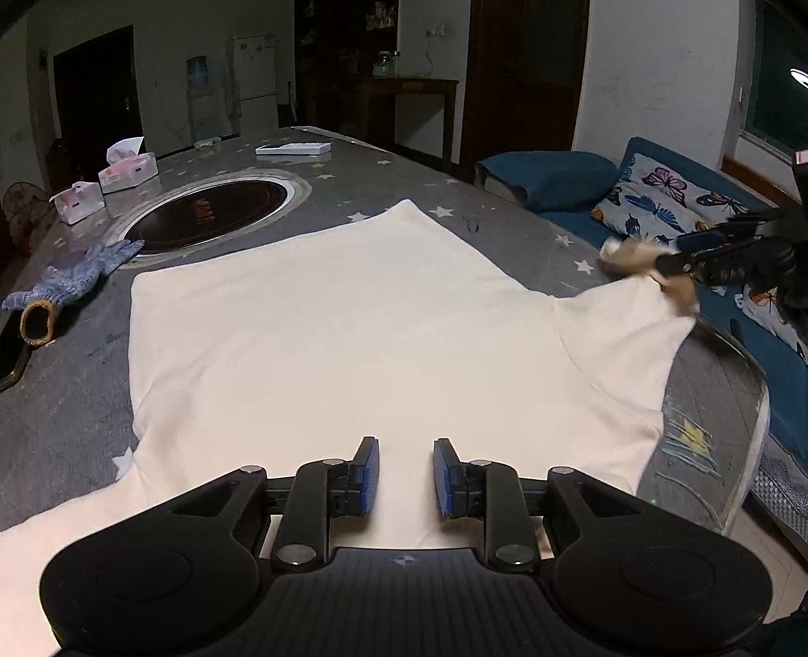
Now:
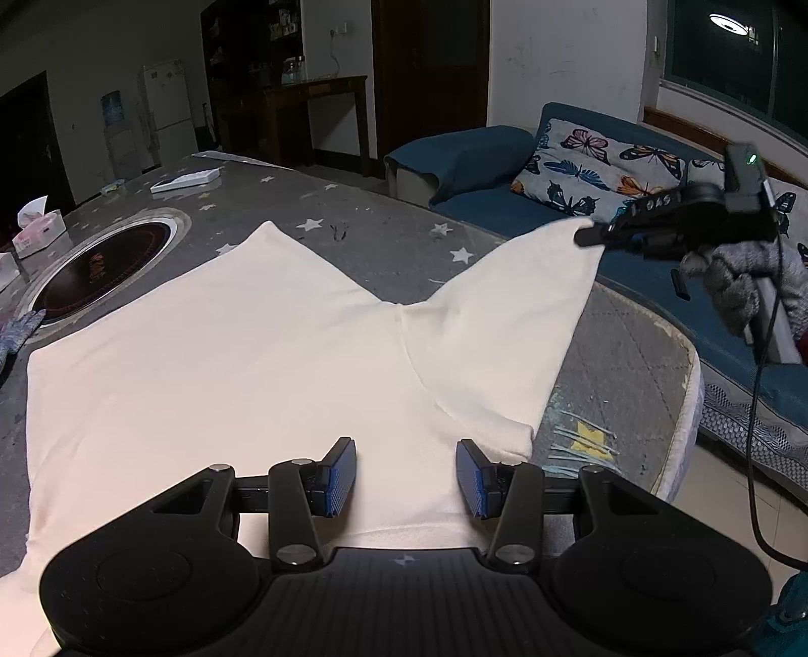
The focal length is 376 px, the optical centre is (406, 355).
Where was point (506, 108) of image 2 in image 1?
[592, 136]
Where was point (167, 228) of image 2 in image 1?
[282, 188]
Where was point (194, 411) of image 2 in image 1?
[355, 356]
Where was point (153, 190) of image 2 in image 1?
[258, 151]
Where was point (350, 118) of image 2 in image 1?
[436, 119]
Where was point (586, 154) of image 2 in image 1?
[665, 193]
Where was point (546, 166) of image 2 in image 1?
[627, 198]
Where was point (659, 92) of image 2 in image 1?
[738, 143]
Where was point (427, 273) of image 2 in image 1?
[559, 277]
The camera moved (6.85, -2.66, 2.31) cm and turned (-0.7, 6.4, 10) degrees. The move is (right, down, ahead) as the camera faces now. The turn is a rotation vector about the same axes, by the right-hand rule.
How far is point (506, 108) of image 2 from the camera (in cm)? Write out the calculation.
In image 1: (592, 136)
Lens distortion: too large to triangulate
Depth by eye ≈ 153.7 cm
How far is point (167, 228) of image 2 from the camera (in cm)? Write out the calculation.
In image 1: (282, 188)
Lens distortion: too large to triangulate
Depth by eye ≈ 41.6 cm
